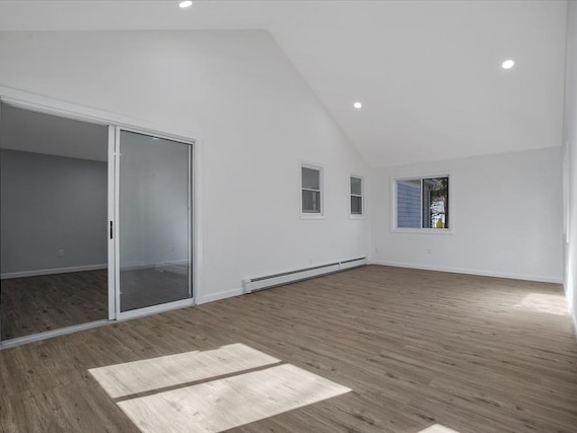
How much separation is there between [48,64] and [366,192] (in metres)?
6.71

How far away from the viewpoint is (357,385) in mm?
2118

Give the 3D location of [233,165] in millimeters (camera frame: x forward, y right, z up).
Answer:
(4724, -838, 776)

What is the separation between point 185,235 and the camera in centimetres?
421

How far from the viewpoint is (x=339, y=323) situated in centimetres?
342

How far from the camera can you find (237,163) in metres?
4.79

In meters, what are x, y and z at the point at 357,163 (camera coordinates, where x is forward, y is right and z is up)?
(7.67, 1.72, 1.31)

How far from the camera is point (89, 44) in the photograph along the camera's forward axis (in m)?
3.27

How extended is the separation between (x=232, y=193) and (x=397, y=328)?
289 centimetres

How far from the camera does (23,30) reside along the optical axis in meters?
2.87

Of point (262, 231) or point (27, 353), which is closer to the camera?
point (27, 353)

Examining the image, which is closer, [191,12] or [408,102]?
[191,12]

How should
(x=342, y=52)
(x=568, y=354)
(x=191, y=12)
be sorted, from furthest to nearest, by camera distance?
(x=342, y=52) → (x=191, y=12) → (x=568, y=354)

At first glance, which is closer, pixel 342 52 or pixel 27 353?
pixel 27 353

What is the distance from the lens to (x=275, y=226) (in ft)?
17.7

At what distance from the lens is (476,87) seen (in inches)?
201

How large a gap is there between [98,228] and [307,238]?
16.4 feet

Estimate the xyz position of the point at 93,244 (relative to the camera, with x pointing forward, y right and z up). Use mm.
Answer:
(7214, -4548, -664)

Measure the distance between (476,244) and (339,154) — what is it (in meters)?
3.48

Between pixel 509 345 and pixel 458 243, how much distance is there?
14.0ft

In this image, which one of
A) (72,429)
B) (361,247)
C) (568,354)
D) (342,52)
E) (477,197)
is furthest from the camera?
(361,247)

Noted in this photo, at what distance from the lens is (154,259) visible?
3.89 metres

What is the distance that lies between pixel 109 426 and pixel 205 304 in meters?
2.50
